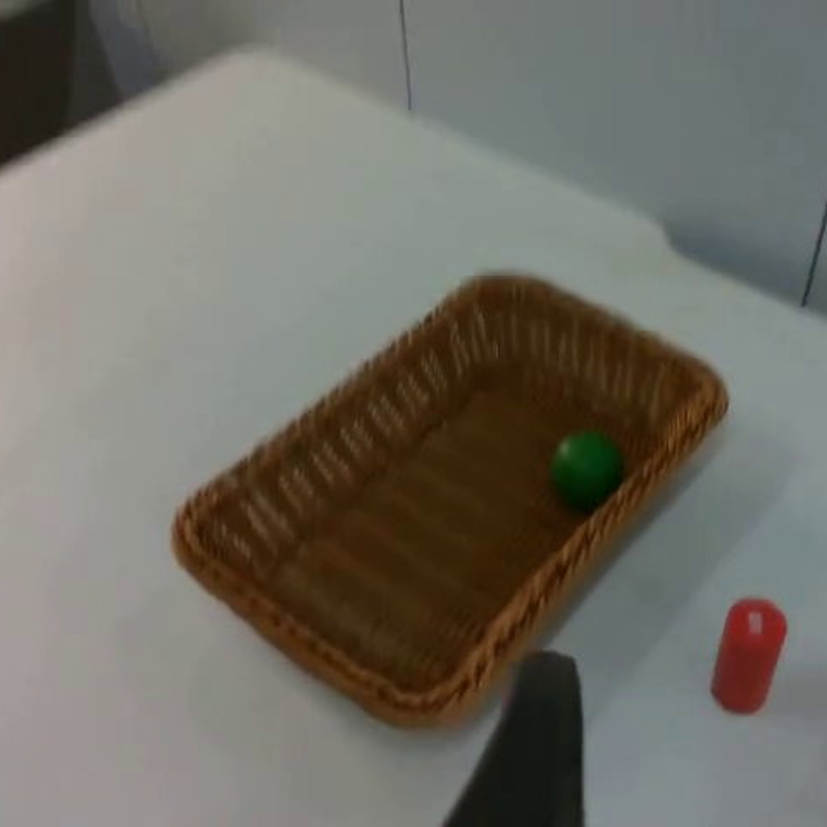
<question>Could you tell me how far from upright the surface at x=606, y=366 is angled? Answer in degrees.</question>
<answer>15</answer>
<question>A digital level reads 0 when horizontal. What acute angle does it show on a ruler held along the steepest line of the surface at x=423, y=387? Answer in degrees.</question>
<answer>75</answer>
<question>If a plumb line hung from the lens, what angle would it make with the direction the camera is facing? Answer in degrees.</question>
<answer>46</answer>
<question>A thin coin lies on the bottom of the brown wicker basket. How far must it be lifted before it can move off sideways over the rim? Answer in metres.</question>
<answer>0.056</answer>
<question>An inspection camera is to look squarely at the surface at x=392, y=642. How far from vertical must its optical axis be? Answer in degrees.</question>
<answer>0</answer>
